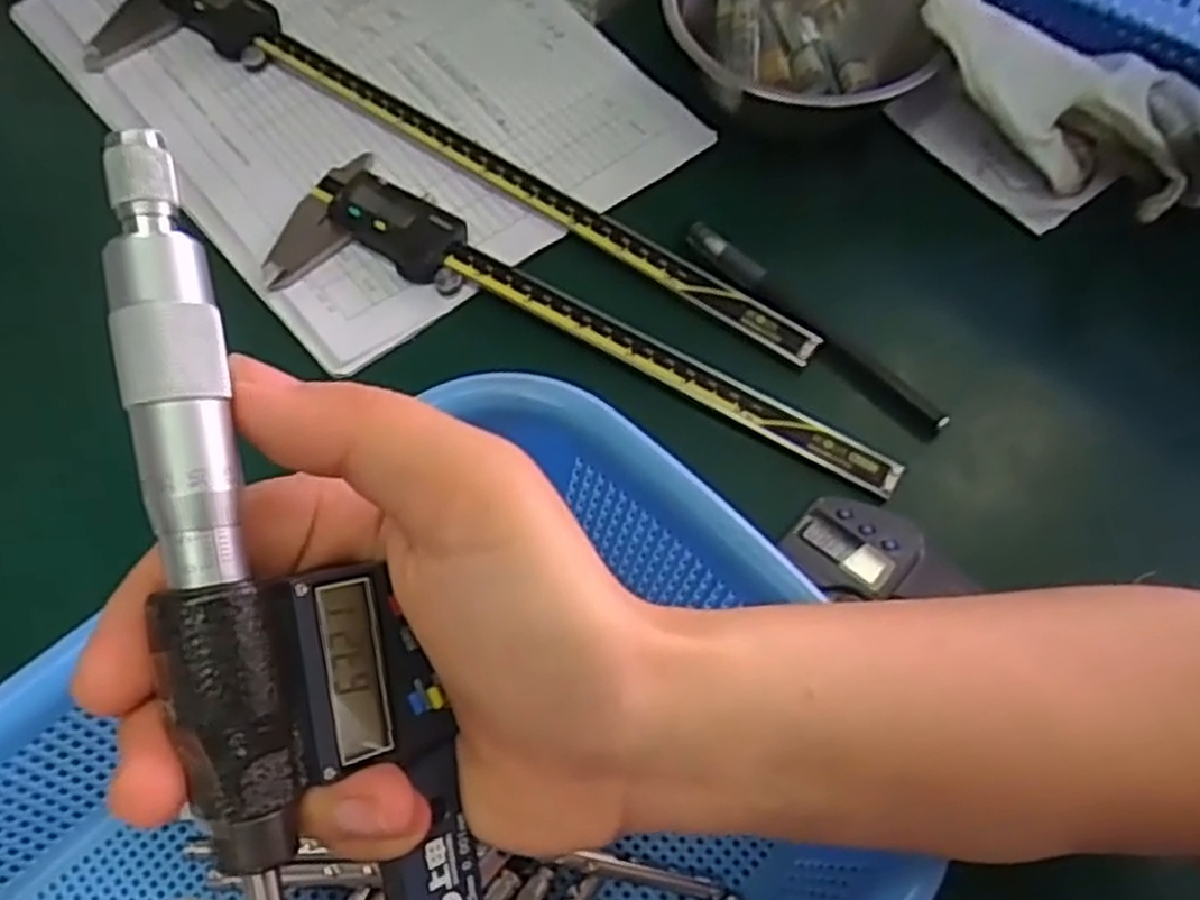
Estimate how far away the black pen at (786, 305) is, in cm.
38.6
